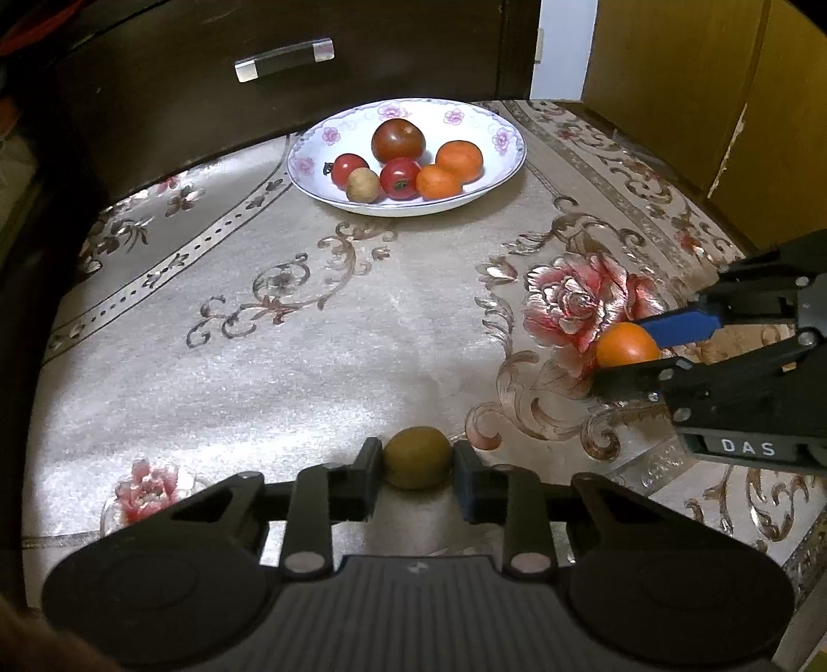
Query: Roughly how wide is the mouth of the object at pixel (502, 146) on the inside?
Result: 175mm
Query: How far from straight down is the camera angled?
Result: 35°
